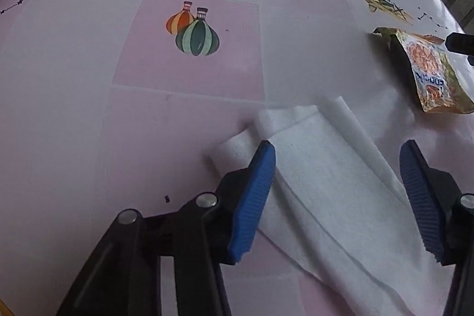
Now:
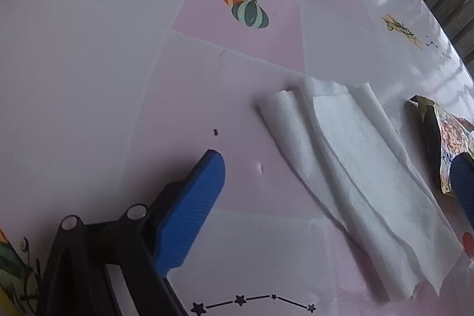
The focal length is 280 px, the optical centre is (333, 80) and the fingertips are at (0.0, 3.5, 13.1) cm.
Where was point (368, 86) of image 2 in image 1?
[340, 101]
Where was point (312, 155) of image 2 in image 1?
[273, 204]
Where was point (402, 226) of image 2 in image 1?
[384, 262]
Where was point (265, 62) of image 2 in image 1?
[215, 98]
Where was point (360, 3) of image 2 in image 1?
out of view
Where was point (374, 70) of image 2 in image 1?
[352, 70]
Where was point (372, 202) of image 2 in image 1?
[347, 245]
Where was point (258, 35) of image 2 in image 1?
[207, 64]
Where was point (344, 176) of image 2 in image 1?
[312, 222]
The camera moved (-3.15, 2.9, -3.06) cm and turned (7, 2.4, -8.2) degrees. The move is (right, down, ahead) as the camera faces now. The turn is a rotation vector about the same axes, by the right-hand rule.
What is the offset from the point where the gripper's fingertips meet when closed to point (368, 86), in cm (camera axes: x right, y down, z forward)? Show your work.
Match in image 1: (340, 101)
Lens distortion: small
Without the rotation = (340, 101) rotated by (-7, -2.4, 8.2) degrees = (323, 136)
Shift in y = 136 − 86 = 50 px
Pixels from centre = 136 − 80 = 56 px
Depth = (focal length × move down − pixels from centre × move ahead) ÷ shift = (280 × 2.9 − 56 × (-3.06)) ÷ 50 = (812 − (-171.36)) ÷ 50 = 983.36 ÷ 50 = 19.7 cm
Right of the camera = (x − centre x) × depth ÷ focal length = (368 − 333) × 19.7 ÷ 280 = 2.5 cm
Down from the camera = (y − centre y) × depth ÷ focal length = (86 − 80) × 19.7 ÷ 280 = 0.4 cm
From the fingertips = (right, down, depth) − fingertips = (2.5, 0.4, 19.7) − (0.0, 3.5, 13.1) = (2.5, -3.1, 6.6) cm
Would the fingertips close on that exact spot? no
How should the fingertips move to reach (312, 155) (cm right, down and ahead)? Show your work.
Match in image 1: (273, 204)
Lens distortion: too large to triangulate
Depth ≈ 14.5 cm
Right of the camera = (x − centre x) × depth ÷ focal length = (312 − 333) × 14.5 ÷ 280 = -1.1 cm
Down from the camera = (y − centre y) × depth ÷ focal length = (155 − 80) × 14.5 ÷ 280 = 3.9 cm
From the fingertips = (right, down, depth) − fingertips = (-1.1, 3.9, 14.5) − (0.0, 3.5, 13.1) = (-1.1, 0.4, 1.4) cm
Would the fingertips close on that exact spot? maybe
